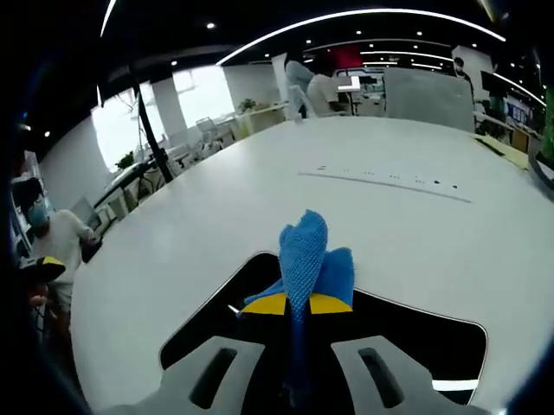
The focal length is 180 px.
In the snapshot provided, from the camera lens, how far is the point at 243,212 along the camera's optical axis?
25.7 cm

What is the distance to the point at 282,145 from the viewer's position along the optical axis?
0.50 metres

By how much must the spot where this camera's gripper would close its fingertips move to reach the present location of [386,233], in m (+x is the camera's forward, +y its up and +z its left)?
(0.039, 0.034, -0.090)

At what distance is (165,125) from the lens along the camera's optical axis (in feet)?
10.64

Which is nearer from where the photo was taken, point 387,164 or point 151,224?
point 387,164

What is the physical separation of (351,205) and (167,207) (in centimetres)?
37.3

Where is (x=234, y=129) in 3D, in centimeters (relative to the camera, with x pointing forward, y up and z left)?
(363.8, 183.8, 118.4)

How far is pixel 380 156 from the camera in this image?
318 millimetres

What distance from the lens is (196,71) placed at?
3.30 meters

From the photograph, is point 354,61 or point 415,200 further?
point 354,61

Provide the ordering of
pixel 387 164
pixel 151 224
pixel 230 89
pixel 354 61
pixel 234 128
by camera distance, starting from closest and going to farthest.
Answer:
pixel 387 164 → pixel 151 224 → pixel 354 61 → pixel 234 128 → pixel 230 89

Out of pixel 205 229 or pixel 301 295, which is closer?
pixel 301 295

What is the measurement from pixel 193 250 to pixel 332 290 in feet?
0.60

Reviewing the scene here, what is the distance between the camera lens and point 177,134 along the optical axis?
3524 mm

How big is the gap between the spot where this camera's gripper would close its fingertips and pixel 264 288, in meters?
0.04

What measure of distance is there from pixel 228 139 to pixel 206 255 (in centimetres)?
406.0

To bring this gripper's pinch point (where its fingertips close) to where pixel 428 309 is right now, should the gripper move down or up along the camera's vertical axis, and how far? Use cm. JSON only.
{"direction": "down", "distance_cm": 1.8}

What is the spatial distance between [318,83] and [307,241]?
174.6cm

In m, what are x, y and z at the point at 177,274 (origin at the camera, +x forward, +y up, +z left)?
(0.181, -0.075, 0.132)

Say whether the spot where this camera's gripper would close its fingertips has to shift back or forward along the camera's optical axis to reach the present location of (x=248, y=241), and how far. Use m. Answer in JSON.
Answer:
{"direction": "forward", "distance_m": 0.076}

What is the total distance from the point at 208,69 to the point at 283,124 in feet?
15.96

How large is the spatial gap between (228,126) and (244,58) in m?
2.68

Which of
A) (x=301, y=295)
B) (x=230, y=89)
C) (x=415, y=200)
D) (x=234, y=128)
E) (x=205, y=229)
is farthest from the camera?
(x=230, y=89)

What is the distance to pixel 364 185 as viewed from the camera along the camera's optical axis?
9.63 inches

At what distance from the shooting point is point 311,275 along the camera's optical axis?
0.10 meters

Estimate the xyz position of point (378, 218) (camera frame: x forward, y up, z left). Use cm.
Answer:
(18.6, -0.7, -10.2)

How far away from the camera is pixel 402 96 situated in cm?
57.4
